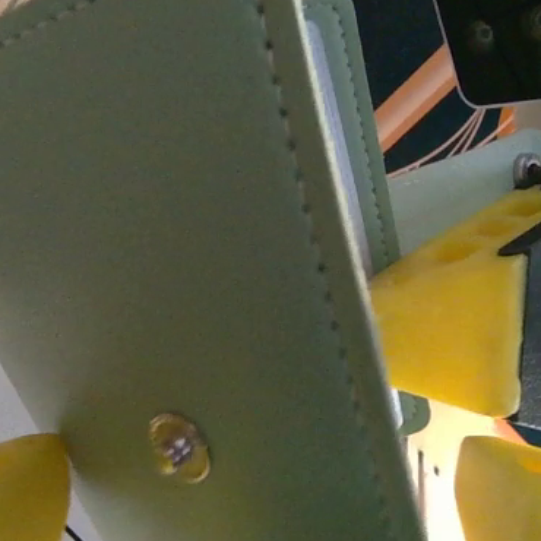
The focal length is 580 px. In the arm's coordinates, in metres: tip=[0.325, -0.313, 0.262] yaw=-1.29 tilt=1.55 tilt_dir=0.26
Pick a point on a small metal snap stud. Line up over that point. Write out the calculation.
Small metal snap stud: at (179, 445)
Going straight down, the gripper lands: below the image
Offset right in the image ≈ -0.019 m
Offset up in the image ≈ -0.011 m (measured in the arm's xy plane; from this camera angle, the point appears above the landing spot)
Image right, in the arm's axes = (cos(yaw), sin(yaw)) = (cos(-1.29), sin(-1.29)) = (0.277, -0.961)
Image up, in the arm's axes = (-sin(yaw), cos(yaw)) = (0.961, 0.277)
Move = offset right × image right + offset up × image up = -0.019 × (0.277, -0.961) + (-0.011) × (0.961, 0.277) = (-0.016, 0.015) m
Target = tip + move = (0.325, -0.313) + (-0.016, 0.015) = (0.309, -0.298) m
Length of the move = √((-0.016)² + 0.015²) = 0.022 m
Lined up already (within 0.02 m)? 0.022 ≥ 0.02, so no
